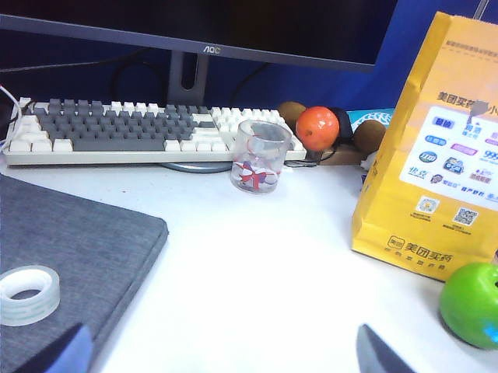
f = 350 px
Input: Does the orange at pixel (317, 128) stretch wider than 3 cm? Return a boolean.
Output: True
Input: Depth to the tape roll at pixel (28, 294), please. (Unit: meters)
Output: 0.276 m
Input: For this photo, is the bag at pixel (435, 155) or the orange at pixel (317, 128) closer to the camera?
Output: The bag
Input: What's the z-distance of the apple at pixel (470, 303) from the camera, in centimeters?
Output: 33.9 cm
